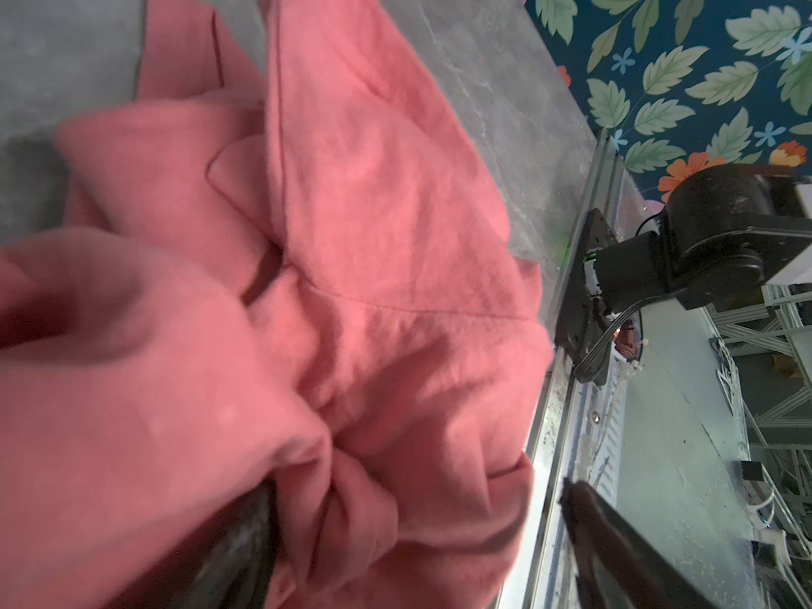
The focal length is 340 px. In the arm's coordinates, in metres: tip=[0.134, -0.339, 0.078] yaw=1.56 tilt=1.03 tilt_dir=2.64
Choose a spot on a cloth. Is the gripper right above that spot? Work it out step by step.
Cloth: pixel (381, 264)
Going straight down, the gripper lands at: (424, 505)
Offset right in the image ≈ -0.020 m
Offset up in the image ≈ 0.062 m
Image right, in the arm's axes = (cos(yaw), sin(yaw)) = (cos(1.56), sin(1.56)) = (0.011, 1.000)
Image up, in the arm's axes = (-sin(yaw), cos(yaw)) = (-1.000, 0.011)
Move = offset right × image right + offset up × image up = -0.020 × (0.011, 1.000) + 0.062 × (-1.000, 0.011) = (-0.062, -0.019) m
Target = tip + move = (0.134, -0.339) + (-0.062, -0.019) = (0.072, -0.358) m
Length of the move = √((-0.062)² + (-0.019)²) = 0.065 m
Lined up (within 0.02 m)? 0.065 ≥ 0.02, so no
